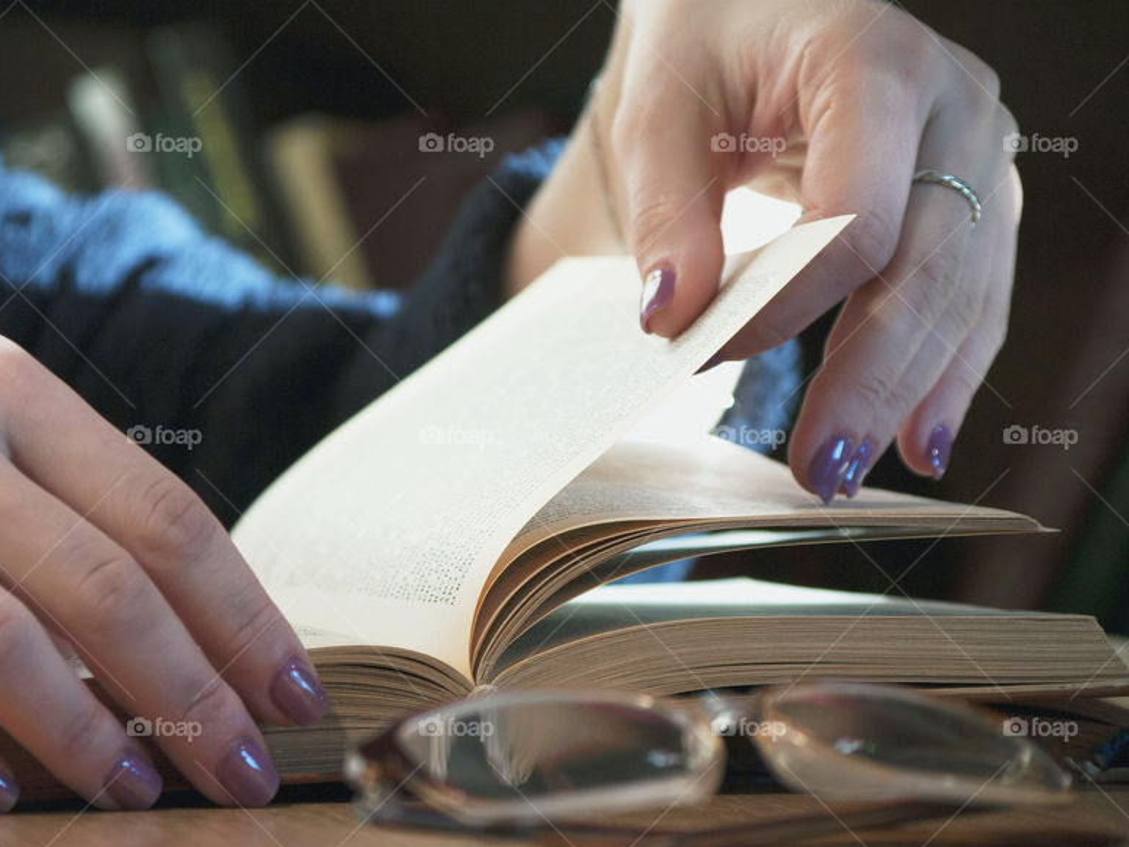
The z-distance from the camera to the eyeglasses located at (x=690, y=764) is 11 in.
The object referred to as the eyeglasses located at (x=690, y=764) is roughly 5 in long.
